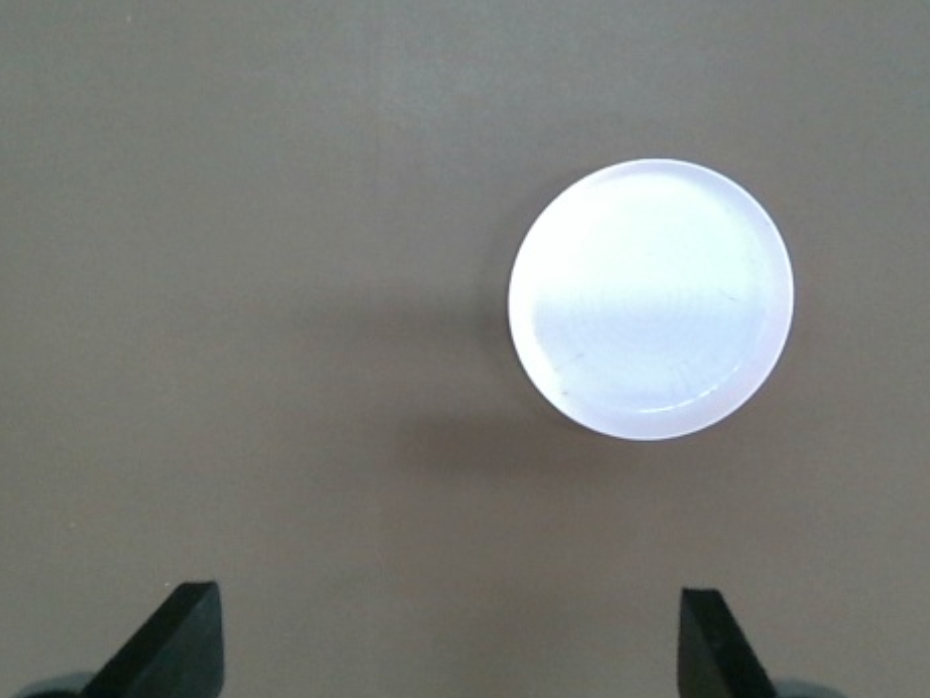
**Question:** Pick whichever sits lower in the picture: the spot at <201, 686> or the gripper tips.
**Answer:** the spot at <201, 686>

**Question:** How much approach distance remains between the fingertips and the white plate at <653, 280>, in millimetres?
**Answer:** 355 millimetres

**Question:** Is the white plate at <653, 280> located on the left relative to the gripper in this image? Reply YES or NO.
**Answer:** NO

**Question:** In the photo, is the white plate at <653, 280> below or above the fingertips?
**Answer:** above

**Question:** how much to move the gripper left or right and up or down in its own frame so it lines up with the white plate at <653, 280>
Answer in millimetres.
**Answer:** 109 millimetres to the right and 47 millimetres up

